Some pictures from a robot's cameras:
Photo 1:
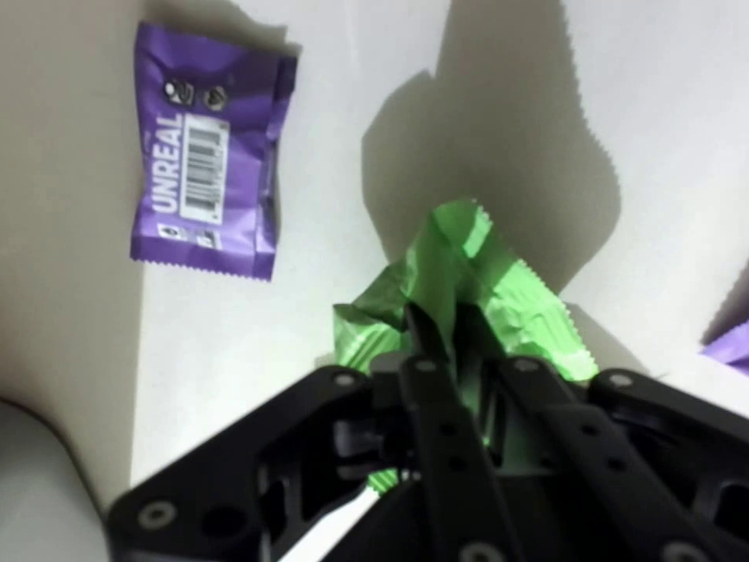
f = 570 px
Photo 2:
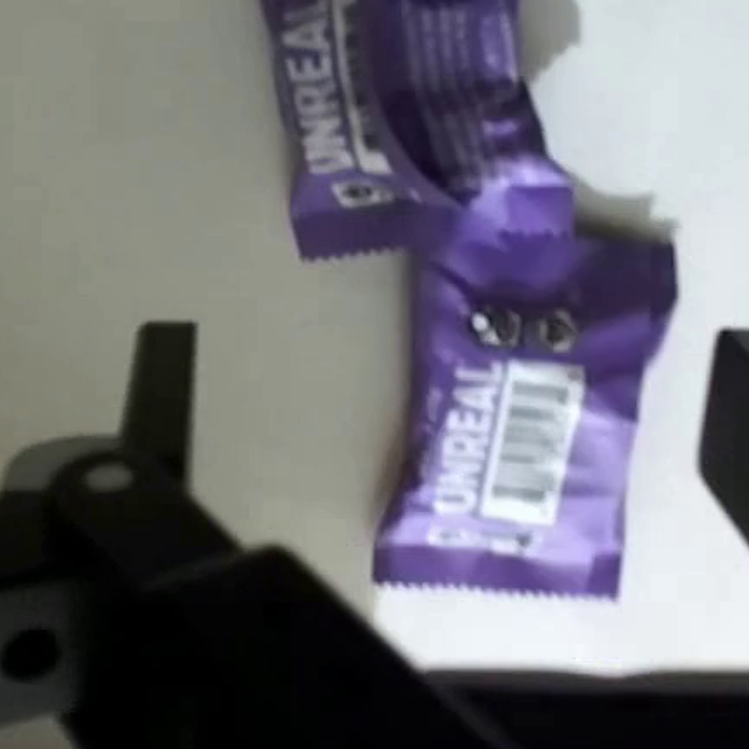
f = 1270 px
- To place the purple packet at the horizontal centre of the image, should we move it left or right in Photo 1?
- right
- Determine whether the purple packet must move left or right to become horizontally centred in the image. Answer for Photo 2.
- left
